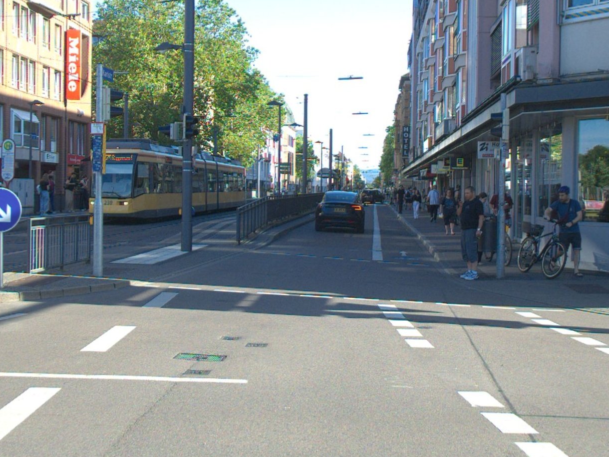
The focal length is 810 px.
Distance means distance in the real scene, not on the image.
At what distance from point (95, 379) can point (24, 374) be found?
653 mm

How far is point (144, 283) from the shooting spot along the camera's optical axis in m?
13.0

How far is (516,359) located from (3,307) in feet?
21.2

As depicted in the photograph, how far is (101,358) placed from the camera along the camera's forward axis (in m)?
7.63

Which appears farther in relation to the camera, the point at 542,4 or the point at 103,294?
the point at 542,4

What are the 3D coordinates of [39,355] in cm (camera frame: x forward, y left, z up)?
(759, 248, -113)

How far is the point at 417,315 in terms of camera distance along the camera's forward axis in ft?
35.3

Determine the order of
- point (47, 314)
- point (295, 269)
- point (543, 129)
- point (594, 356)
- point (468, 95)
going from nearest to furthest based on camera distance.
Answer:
point (594, 356) → point (47, 314) → point (295, 269) → point (543, 129) → point (468, 95)

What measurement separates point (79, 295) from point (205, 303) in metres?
1.90

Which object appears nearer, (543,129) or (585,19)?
(585,19)

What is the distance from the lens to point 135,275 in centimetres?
1390

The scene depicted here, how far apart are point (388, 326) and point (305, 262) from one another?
8019mm

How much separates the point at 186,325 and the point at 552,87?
10.2 m

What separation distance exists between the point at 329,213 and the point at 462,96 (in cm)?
949

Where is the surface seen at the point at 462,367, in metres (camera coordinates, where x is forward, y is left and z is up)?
(7.57, -1.46, -1.22)

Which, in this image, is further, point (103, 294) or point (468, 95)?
point (468, 95)

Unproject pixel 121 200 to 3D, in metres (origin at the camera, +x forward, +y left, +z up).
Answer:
(32.62, 7.40, 1.06)

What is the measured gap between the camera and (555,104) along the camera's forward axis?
16.6 meters

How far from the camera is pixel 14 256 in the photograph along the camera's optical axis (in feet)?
56.8

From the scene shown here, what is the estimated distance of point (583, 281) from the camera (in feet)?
49.5

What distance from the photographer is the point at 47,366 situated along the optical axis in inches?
281

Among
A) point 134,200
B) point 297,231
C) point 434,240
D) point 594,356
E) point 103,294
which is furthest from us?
point 134,200

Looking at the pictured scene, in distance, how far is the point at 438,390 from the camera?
261 inches
